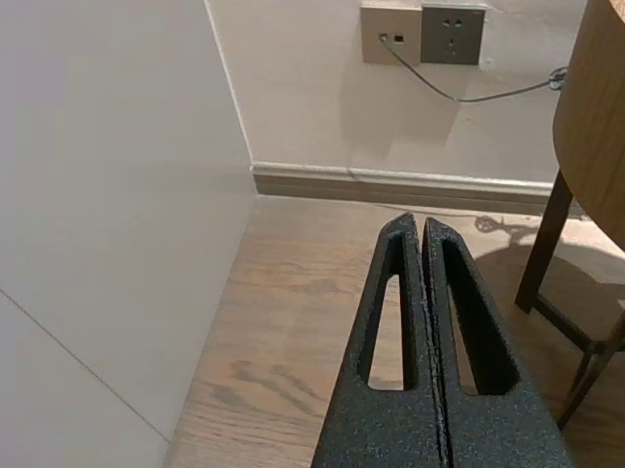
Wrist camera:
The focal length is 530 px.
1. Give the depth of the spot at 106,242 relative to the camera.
roughly 0.618 m
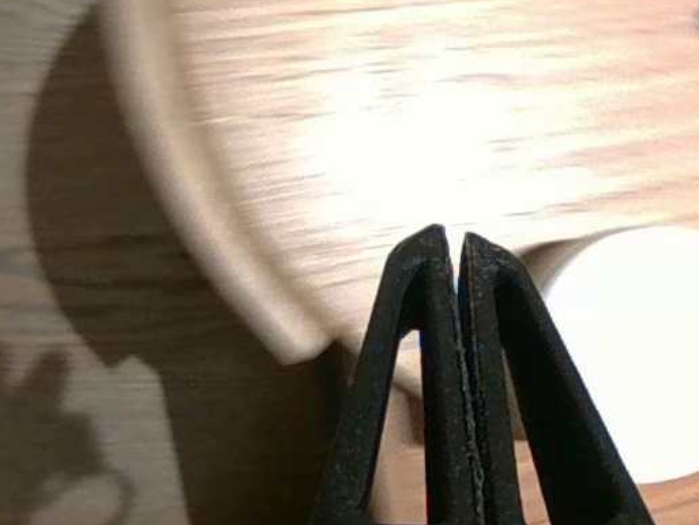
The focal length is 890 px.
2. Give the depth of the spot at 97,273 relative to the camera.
roughly 0.864 m
